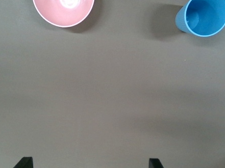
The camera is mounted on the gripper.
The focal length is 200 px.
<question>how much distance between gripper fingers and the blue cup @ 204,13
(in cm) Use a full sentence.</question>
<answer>Measured at the fingertips, my distance to the blue cup @ 204,13 is 42.3 centimetres.</answer>
